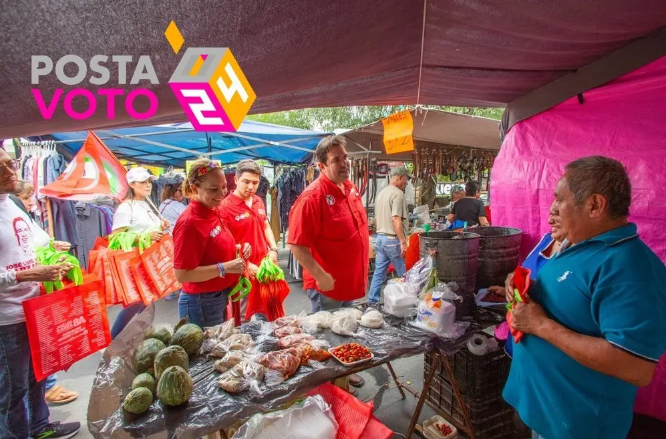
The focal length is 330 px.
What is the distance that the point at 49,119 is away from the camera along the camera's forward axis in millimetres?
2160

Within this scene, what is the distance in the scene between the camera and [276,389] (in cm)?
180

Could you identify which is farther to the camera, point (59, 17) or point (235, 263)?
point (235, 263)

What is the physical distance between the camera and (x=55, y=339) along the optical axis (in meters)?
2.36

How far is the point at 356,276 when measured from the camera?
3057mm

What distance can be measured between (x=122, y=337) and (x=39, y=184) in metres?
4.40

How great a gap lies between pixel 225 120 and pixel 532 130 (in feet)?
9.59

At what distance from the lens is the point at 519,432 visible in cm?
274

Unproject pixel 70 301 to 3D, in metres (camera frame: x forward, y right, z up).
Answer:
(2.46, -1.95, -0.61)

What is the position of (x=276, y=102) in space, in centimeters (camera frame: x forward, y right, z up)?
(320, -55, 113)

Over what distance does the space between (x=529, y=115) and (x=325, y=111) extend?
53.9 ft

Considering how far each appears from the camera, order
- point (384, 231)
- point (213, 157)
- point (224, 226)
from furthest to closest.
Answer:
point (213, 157), point (384, 231), point (224, 226)

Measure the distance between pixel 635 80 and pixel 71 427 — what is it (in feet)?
16.5

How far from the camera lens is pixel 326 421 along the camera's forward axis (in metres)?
1.94

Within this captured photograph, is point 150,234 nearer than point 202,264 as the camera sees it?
No

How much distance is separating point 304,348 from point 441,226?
6756mm

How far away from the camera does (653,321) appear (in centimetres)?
120

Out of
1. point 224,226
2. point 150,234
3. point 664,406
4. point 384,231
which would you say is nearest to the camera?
point 664,406

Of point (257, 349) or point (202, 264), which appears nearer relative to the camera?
point (257, 349)

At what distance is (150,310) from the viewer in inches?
85.5

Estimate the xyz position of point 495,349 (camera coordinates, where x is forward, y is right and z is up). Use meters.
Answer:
(2.58, 1.27, -1.01)

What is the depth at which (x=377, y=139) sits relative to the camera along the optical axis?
25.3 ft

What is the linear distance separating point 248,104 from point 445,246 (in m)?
2.10
